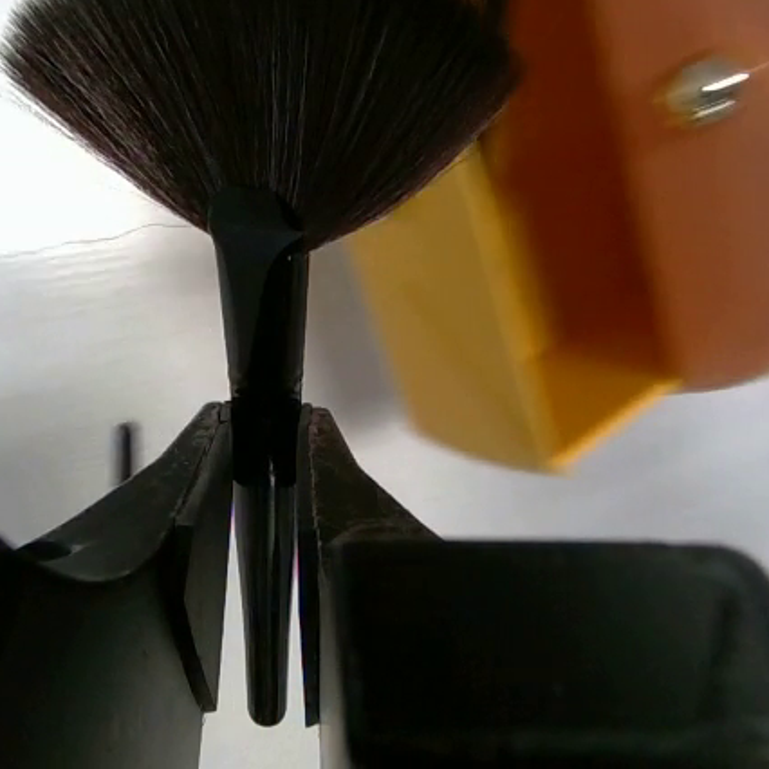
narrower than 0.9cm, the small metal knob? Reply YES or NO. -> NO
